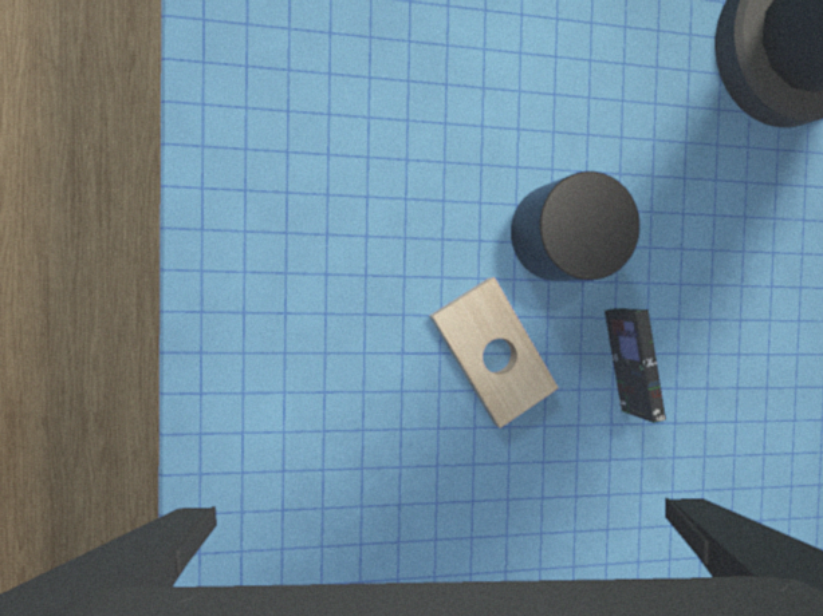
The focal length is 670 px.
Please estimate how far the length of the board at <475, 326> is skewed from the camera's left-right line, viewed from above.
58 degrees
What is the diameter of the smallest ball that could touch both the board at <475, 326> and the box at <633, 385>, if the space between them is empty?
37 mm
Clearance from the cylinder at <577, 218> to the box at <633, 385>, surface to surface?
25 mm
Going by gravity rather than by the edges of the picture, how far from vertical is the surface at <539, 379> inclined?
90 degrees
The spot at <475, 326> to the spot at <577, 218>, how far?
73 mm
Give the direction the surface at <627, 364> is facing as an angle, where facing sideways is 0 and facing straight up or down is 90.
0 degrees
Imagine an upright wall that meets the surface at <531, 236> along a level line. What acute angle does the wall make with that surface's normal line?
90 degrees
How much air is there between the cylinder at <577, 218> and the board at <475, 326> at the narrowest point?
19 mm
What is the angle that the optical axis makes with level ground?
79 degrees
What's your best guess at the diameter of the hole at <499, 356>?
19 mm
